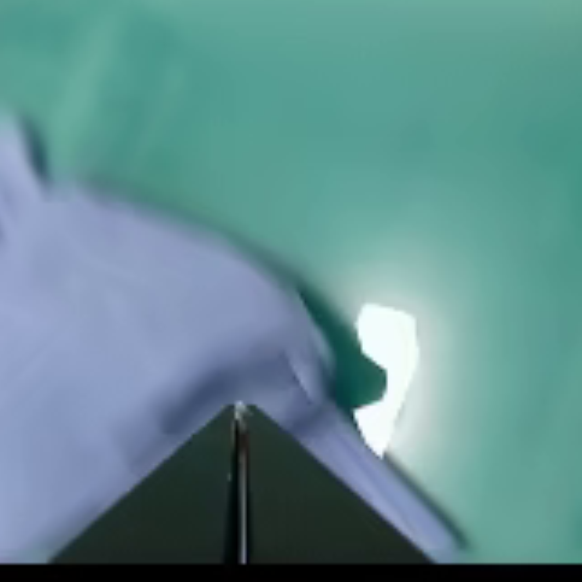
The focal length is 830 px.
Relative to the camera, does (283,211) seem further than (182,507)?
Yes

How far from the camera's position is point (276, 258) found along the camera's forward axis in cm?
49.7

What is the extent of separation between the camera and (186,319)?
43.8cm

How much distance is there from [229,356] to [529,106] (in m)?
0.211

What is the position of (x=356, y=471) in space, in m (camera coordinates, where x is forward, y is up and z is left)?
(0.432, -0.093, -0.033)

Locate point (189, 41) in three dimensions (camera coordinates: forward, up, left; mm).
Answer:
(555, 168, 68)

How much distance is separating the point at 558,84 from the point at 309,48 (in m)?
0.153

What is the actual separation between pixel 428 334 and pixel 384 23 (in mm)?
196

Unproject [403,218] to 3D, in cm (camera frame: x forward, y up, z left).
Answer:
(47.7, 4.1, -6.2)

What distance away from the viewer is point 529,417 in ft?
1.393

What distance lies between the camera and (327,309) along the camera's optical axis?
0.479m

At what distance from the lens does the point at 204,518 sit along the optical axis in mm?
116

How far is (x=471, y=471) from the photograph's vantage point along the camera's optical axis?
1.407 feet

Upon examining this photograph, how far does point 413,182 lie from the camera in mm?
480

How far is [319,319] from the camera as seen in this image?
1.574 ft

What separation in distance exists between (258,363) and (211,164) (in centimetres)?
16.0

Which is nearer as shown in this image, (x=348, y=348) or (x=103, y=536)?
(x=103, y=536)

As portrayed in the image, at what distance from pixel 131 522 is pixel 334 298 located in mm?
371

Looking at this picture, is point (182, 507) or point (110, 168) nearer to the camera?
point (182, 507)

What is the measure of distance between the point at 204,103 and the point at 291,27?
7.3 centimetres

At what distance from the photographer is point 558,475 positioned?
0.413m
